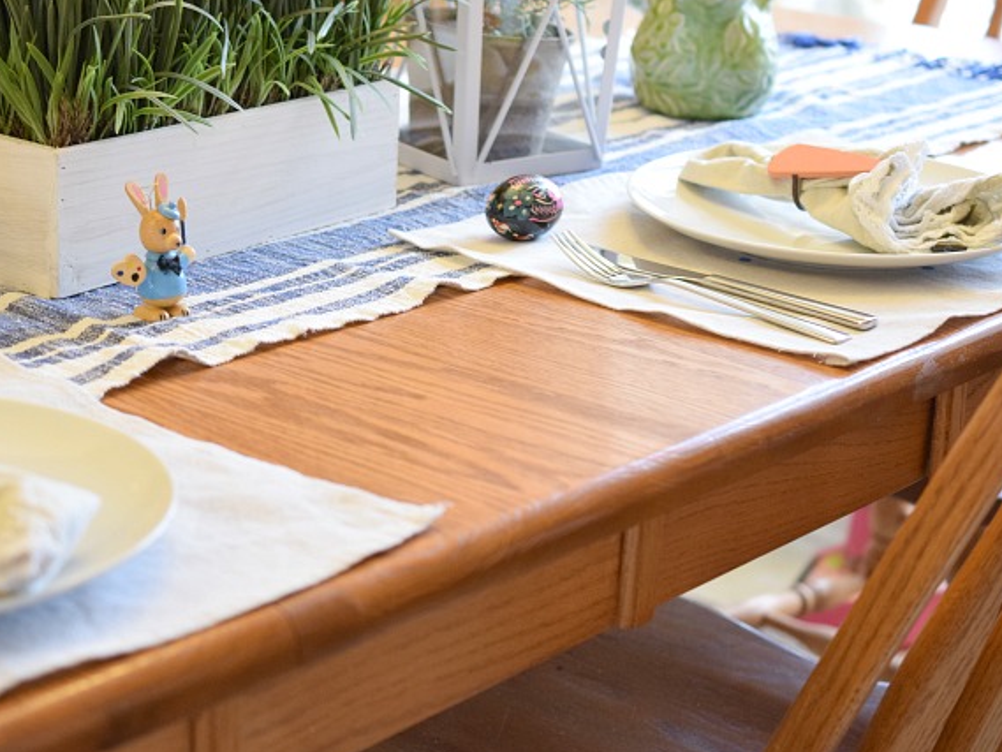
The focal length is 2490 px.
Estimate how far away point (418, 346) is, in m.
1.497
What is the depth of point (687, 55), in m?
2.035
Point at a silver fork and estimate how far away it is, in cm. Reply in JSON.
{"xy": [645, 280], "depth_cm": 160.6}
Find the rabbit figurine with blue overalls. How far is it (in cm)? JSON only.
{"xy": [159, 254], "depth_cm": 150.8}
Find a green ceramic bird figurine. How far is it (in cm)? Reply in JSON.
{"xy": [705, 36], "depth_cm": 202.7}
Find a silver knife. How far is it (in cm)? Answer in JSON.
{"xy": [749, 293], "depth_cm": 158.2}
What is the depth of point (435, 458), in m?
1.328
